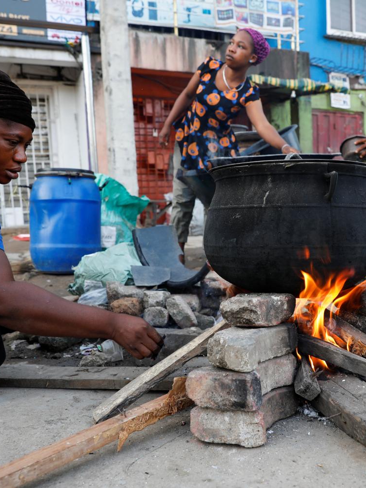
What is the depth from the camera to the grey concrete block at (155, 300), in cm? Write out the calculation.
Opposite edges: (142, 297), (170, 296)
Physical size across the view ≈ 16.9 cm
Size in pixels = √((170 - 142)² + (297 - 296)²) = 28 px
Focal length ≈ 480 px
Distance = focal length · physical size / size in pixels = 480 · 16.9 / 28 = 289.7 cm
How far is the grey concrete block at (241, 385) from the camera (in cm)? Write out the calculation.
Opposite edges: (186, 392), (294, 376)
Physical size across the view ≈ 36.2 cm
Size in pixels = √((294 - 186)² + (392 - 376)²) = 109 px
Distance = focal length · physical size / size in pixels = 480 · 36.2 / 109 = 159.4 cm
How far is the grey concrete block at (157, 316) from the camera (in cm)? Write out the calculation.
Opposite edges: (142, 315), (169, 315)
Physical size across the view ≈ 16.0 cm
Size in pixels = 169 - 142 = 27 px
Distance = focal length · physical size / size in pixels = 480 · 16.0 / 27 = 284.4 cm
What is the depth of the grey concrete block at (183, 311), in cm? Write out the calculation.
Opposite edges: (170, 296), (194, 326)
Physical size across the view ≈ 23.4 cm
Size in pixels = √((194 - 170)² + (326 - 296)²) = 38 px
Distance = focal length · physical size / size in pixels = 480 · 23.4 / 38 = 295.6 cm
